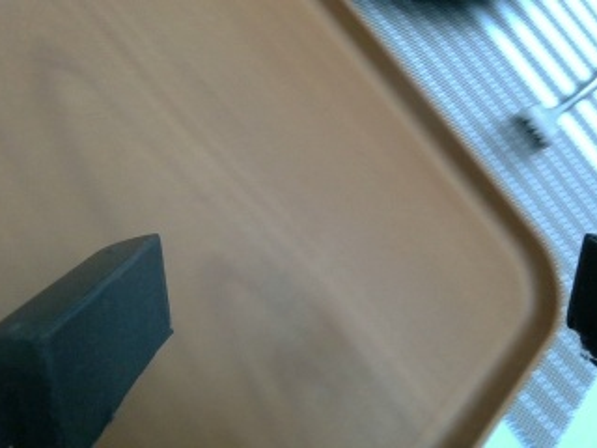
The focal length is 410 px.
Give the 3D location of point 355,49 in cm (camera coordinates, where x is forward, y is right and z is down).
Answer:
(19.0, 2.7, -8.3)

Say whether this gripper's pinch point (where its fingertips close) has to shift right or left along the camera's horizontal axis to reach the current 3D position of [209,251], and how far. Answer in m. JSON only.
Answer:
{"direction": "left", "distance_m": 0.049}

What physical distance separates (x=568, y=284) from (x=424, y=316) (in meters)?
0.09

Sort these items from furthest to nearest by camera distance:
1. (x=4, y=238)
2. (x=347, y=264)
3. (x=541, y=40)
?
(x=541, y=40) > (x=347, y=264) > (x=4, y=238)

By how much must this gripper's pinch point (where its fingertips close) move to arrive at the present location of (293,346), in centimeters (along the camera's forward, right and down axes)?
(3.4, -1.9, 3.7)

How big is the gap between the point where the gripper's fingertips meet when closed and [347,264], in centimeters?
4.9

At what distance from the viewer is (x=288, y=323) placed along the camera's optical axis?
147 millimetres

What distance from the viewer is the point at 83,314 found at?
6.4 centimetres

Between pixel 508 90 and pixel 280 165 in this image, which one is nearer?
pixel 280 165

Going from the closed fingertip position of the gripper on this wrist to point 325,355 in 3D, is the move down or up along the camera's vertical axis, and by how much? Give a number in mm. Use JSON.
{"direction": "down", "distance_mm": 41}

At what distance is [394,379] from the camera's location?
0.15 metres

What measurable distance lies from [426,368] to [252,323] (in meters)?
0.07

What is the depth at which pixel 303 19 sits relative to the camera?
0.19m

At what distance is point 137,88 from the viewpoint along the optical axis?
0.16 m

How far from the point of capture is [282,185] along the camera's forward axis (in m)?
0.16

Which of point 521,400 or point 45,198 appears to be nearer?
point 45,198

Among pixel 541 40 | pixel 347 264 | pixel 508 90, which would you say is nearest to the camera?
pixel 347 264

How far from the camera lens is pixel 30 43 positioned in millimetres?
152

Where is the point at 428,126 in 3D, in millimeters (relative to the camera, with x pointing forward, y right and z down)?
(186, 61, -46)

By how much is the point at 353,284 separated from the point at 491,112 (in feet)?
0.42

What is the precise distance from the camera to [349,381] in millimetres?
146

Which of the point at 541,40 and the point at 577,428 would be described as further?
the point at 541,40

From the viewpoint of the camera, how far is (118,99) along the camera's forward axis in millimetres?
155

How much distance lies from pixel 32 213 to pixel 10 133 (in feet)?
0.10

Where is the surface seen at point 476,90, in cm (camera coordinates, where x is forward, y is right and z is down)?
(21.1, 9.6, -7.2)

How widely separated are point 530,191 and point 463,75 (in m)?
0.07

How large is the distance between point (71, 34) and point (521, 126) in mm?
215
